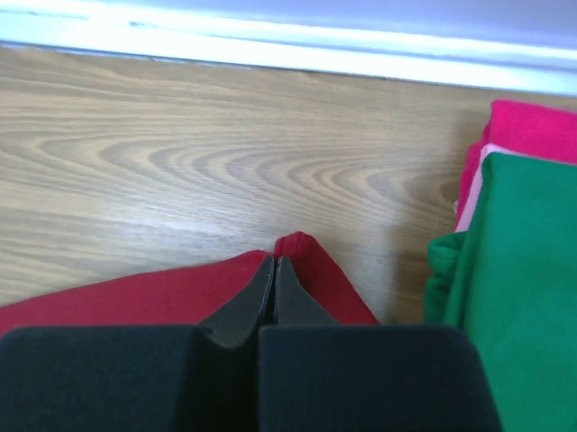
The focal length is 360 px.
Can you tell how far the pink shirt seen at (532, 126) is from the camera? Tell me briefly.
Answer: I'd say 6.4 inches.
Can you tell how far the green shirt seen at (523, 270) is from the camera? Tell me briefly.
Answer: I'd say 4.5 inches.
Can you tell how far the spot at pixel (483, 119) is from the camera? Tell me briefly.
Answer: I'd say 7.8 inches.
Can you tell how far the spot at pixel (248, 27) is from the camera? Tell me briefly.
Answer: I'd say 8.3 inches.
Can you tell how far the spot at pixel (472, 317) is from the camera? Tell me briefly.
Answer: I'd say 4.6 inches.
Can you tell how far the spot at pixel (514, 386) is from the camera? Tell me briefly.
Answer: I'd say 4.4 inches.
